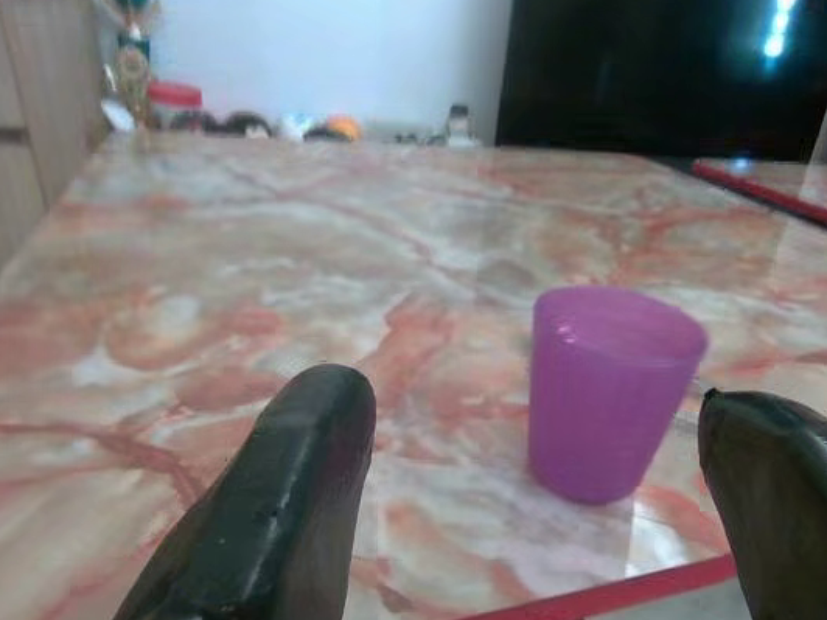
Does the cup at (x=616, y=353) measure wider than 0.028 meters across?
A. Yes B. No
A.
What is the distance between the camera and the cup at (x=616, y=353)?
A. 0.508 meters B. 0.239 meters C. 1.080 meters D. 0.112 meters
B.
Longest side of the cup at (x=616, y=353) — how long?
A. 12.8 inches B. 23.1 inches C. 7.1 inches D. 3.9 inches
D.
